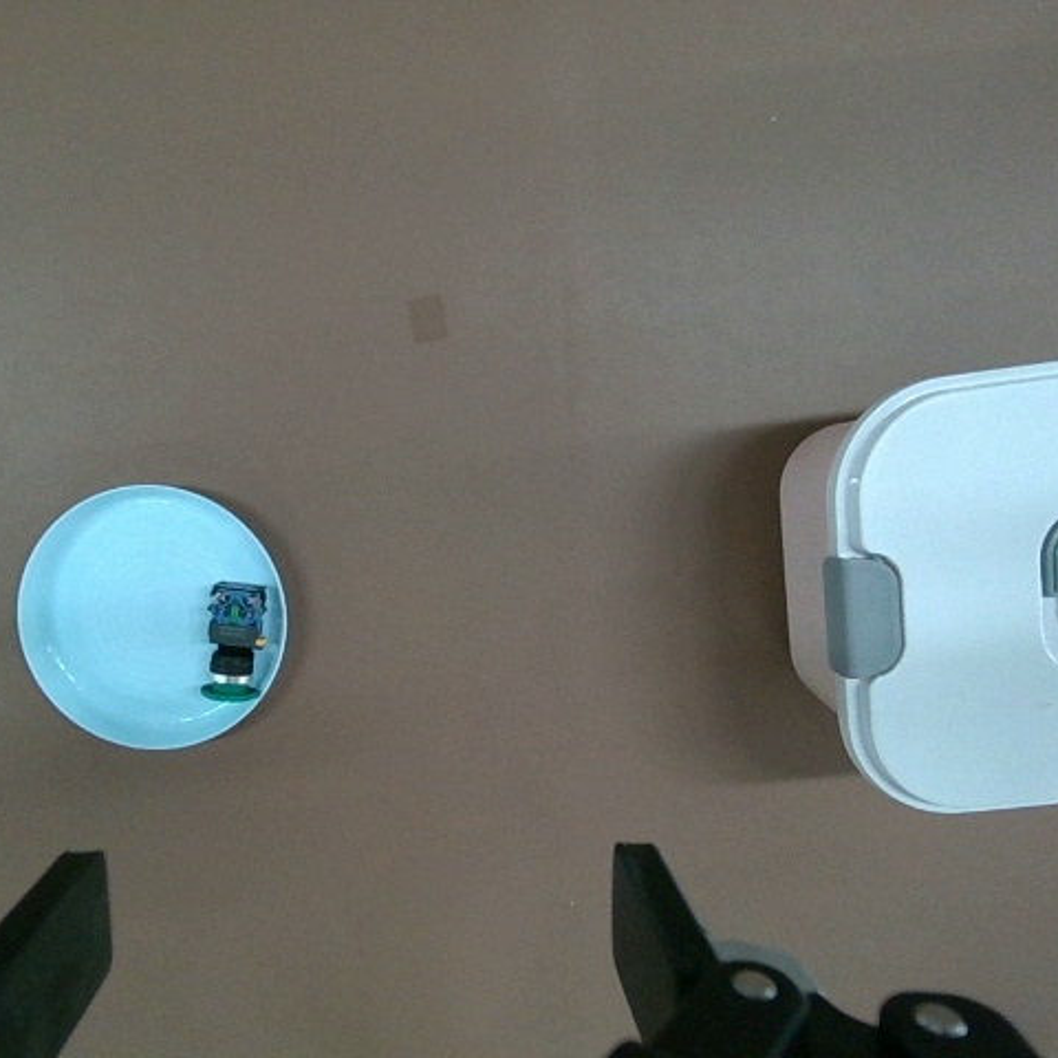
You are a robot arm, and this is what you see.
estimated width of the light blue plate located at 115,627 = 18.6 centimeters
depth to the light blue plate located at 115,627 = 59.9 centimeters
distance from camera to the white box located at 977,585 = 44.2 centimeters
